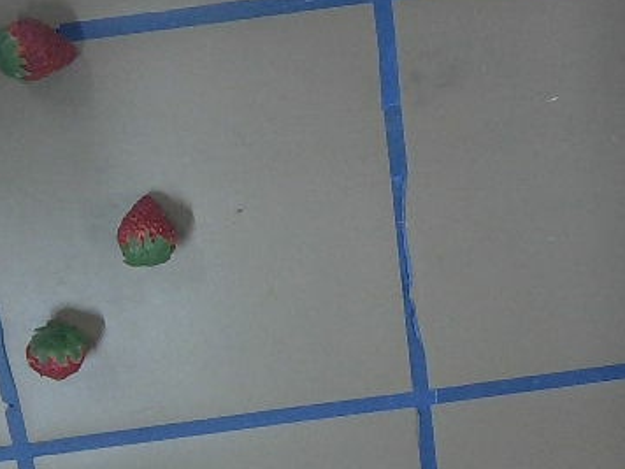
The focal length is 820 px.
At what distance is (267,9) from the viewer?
0.440 meters

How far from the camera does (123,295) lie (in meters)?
0.476

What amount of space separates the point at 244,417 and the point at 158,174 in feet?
0.507

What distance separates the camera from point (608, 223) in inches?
18.45

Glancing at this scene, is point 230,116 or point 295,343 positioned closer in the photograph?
point 230,116

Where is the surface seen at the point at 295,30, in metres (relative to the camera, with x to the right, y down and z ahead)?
(-0.009, -0.110, 0.442)

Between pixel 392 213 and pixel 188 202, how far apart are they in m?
0.116

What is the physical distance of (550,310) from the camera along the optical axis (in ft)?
1.577

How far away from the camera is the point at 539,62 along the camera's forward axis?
447mm

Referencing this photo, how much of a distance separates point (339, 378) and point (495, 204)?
13.9cm

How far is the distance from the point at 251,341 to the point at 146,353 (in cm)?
6.2

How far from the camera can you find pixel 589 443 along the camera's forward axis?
0.501 meters

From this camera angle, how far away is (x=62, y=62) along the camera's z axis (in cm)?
43.1

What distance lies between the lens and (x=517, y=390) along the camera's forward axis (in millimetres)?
492

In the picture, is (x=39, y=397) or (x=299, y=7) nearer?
(x=299, y=7)

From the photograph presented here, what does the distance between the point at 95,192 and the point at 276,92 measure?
0.116 m

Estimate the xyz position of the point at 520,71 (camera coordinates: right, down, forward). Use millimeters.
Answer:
(115, -90, 448)

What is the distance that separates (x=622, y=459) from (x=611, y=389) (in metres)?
0.049

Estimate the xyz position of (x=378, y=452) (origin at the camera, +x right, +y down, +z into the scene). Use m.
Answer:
(0.040, 0.134, 0.501)

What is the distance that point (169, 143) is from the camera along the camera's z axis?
17.95 inches

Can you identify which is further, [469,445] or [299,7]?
[469,445]
